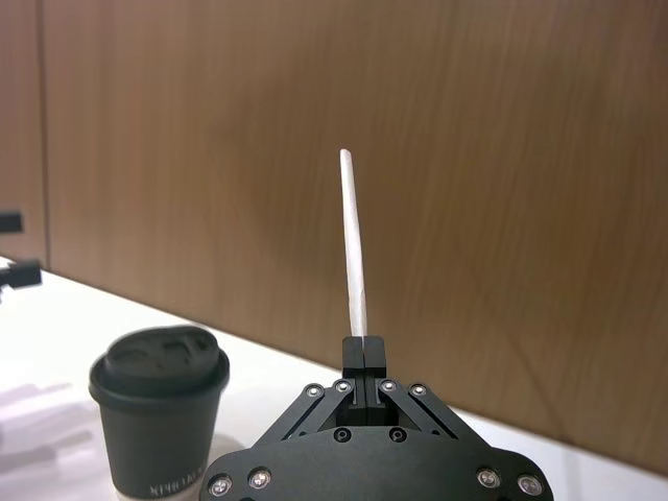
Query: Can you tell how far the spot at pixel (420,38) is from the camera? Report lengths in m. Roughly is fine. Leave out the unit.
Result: 0.38
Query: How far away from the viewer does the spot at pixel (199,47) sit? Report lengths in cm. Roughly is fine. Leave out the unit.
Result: 47
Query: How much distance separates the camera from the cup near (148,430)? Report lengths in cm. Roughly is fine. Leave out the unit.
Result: 25
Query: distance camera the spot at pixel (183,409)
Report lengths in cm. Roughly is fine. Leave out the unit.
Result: 25
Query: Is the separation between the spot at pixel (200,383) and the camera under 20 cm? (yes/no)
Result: No
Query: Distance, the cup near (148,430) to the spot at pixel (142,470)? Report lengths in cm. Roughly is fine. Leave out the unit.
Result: 4
